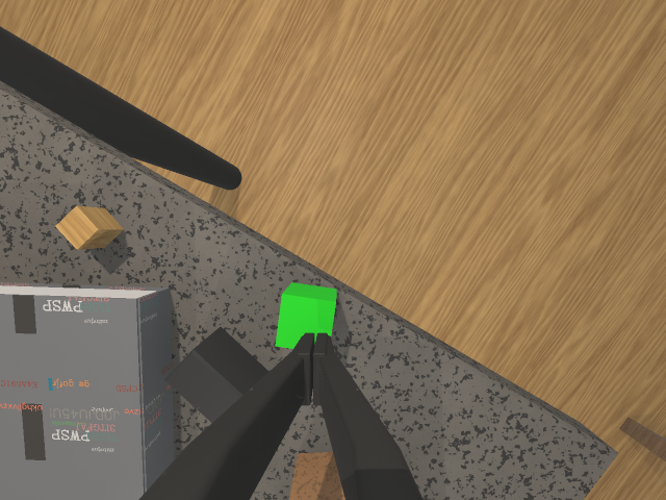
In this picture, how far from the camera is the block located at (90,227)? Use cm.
The distance from the camera to the block located at (90,227) is 14.4 centimetres.
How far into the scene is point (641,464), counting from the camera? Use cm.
Measured from the camera, point (641,464) is 98.0 centimetres away.
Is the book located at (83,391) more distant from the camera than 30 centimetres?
No
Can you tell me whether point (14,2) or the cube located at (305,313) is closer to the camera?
Between point (14,2) and the cube located at (305,313), the lens is nearest to the cube located at (305,313).
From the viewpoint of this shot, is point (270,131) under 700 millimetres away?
No
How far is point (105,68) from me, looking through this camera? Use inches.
Along the camera's viewing axis, point (105,68) is 35.4 inches out.
